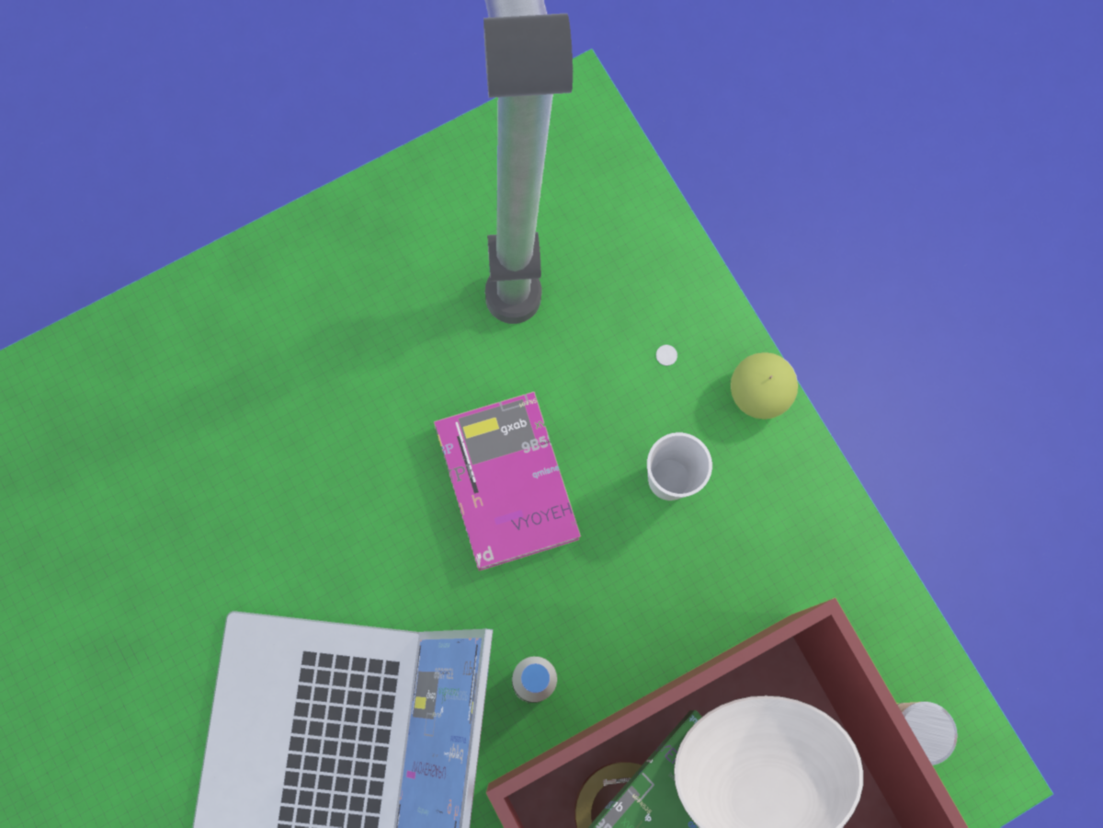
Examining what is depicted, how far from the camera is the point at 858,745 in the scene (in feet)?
5.147

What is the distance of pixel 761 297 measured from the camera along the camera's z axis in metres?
2.682

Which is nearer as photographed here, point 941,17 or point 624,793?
point 624,793

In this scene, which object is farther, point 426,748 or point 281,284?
point 281,284

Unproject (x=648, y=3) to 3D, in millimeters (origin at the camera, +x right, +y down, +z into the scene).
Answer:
(197, -834, 2811)

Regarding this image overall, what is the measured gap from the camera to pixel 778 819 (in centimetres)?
137.5

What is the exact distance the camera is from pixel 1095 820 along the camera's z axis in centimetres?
248.8

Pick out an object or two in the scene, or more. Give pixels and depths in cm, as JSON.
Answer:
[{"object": "bowl", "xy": [768, 767], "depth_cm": 142.2}, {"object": "cup", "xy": [678, 466], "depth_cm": 164.6}]

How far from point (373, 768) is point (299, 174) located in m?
1.473

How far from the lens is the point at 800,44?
9.194 feet

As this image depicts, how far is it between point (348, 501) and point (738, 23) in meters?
1.605

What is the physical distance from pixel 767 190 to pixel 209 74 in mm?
1131

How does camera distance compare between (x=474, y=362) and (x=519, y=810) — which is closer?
(x=519, y=810)

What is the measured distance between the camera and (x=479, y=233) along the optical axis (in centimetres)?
170.6

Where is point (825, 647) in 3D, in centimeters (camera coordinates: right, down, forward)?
(29.5, 25.0, 148.6)

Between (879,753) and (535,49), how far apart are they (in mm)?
920

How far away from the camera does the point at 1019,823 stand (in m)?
2.482

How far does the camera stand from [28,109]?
271.7 centimetres
